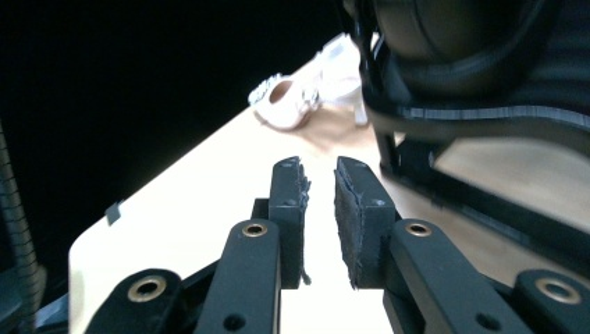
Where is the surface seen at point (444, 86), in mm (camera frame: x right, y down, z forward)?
(83, -44, 166)

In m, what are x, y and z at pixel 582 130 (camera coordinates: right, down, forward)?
(0.129, -0.017, 0.134)

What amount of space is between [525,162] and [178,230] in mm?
371

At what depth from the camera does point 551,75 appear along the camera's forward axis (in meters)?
0.147

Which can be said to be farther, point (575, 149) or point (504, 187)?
point (504, 187)

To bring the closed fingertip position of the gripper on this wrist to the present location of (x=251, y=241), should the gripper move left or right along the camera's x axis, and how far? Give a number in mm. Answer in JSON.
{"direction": "left", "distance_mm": 19}

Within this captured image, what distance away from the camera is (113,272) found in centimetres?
36.8

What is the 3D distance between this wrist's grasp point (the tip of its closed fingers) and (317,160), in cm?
25.2

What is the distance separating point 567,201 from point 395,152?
13.0cm

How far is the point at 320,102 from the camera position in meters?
0.342

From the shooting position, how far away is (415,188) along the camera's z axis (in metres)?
0.273

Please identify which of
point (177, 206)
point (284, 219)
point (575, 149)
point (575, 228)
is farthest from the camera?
point (177, 206)

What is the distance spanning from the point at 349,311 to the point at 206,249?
174 mm

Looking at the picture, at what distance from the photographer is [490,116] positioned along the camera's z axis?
0.160m

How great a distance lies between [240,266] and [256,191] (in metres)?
0.308

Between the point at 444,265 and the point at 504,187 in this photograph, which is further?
the point at 504,187

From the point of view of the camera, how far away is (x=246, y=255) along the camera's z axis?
2.56 inches

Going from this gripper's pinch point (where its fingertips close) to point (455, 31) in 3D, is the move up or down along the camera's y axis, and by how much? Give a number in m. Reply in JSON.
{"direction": "up", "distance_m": 0.072}

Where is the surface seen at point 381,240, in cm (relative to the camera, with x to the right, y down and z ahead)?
(2.3, 1.8, 7.7)

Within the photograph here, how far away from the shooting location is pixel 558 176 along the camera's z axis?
0.782ft

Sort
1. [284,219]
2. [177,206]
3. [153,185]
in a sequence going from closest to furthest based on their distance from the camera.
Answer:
[284,219], [177,206], [153,185]

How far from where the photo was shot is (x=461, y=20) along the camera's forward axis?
13.6 centimetres

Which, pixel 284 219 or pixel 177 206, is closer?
pixel 284 219

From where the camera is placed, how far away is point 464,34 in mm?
141

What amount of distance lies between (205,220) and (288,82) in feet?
0.737

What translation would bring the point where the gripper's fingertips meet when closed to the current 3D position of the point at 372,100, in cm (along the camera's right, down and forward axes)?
(4.5, -5.4, 9.3)

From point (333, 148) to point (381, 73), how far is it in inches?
6.68
